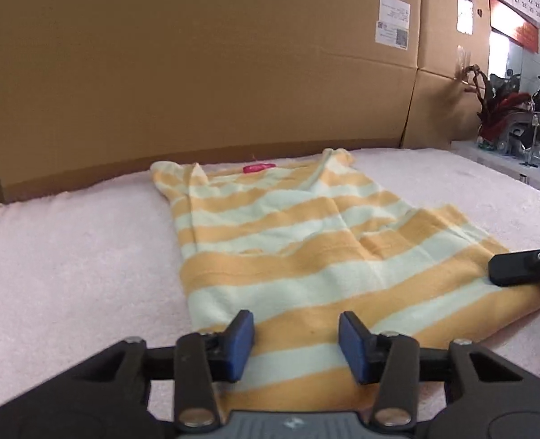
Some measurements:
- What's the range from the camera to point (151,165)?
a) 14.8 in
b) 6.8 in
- a
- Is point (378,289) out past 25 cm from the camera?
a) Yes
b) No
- b
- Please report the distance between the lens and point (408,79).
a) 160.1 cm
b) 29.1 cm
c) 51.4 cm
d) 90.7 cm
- c
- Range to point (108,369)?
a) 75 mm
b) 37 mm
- a
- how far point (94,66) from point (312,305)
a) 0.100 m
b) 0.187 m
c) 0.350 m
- c
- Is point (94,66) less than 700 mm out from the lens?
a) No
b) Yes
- b
